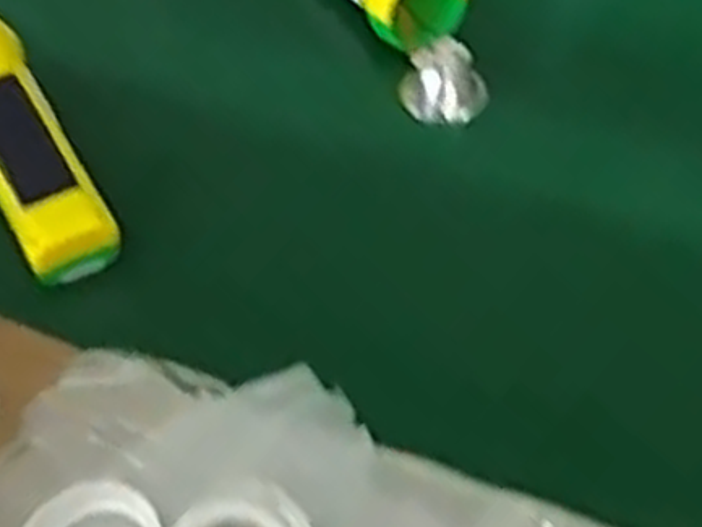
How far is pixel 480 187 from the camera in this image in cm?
63.0

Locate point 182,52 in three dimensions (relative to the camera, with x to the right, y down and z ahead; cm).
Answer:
(-9.4, -11.7, 69.5)

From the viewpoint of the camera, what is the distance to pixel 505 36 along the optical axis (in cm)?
79.7

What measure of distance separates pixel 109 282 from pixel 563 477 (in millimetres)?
231

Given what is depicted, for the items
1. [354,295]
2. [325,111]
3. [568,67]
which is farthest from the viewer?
[568,67]

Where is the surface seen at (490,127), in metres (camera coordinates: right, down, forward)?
(0.076, -0.074, 0.673)

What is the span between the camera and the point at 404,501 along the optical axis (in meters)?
0.481

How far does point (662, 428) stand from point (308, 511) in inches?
6.37

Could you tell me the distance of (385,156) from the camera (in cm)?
64.1

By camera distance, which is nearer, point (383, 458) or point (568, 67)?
point (383, 458)

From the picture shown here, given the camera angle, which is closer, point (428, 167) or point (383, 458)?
point (383, 458)

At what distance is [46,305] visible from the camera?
0.585m

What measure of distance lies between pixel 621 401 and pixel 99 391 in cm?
22.4

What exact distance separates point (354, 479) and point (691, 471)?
0.495 feet

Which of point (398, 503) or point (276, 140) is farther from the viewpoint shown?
point (276, 140)

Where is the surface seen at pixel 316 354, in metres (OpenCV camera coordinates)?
(-0.016, 0.042, 0.574)

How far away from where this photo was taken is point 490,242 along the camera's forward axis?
1.966 feet

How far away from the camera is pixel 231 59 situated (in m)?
0.679

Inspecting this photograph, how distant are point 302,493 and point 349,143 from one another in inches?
8.68

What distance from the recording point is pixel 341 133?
25.40 inches

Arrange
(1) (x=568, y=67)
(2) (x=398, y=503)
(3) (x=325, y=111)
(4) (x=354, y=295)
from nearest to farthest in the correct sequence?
1. (2) (x=398, y=503)
2. (4) (x=354, y=295)
3. (3) (x=325, y=111)
4. (1) (x=568, y=67)

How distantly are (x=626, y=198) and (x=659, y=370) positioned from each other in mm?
135

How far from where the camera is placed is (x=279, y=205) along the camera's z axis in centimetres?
61.7
